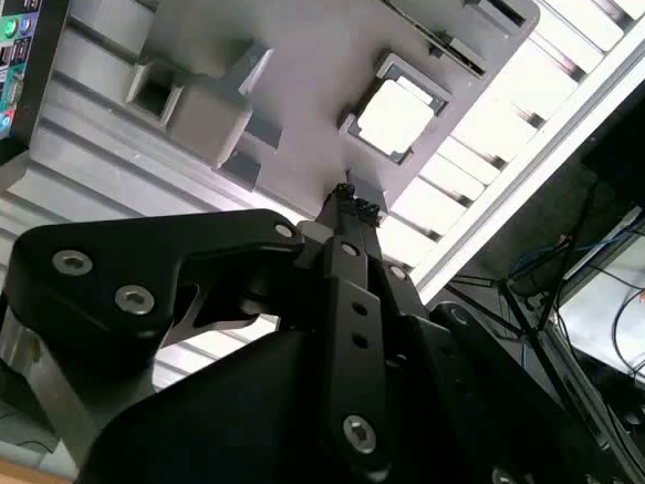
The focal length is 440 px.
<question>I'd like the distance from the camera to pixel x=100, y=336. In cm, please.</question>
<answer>6.6</answer>
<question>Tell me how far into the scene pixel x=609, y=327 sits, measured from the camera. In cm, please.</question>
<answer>139.7</answer>
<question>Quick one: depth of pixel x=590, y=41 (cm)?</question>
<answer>30.6</answer>
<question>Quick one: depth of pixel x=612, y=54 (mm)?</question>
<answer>310</answer>
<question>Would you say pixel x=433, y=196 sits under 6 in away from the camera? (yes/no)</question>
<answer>No</answer>
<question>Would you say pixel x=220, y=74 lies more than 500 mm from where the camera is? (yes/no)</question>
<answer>No</answer>
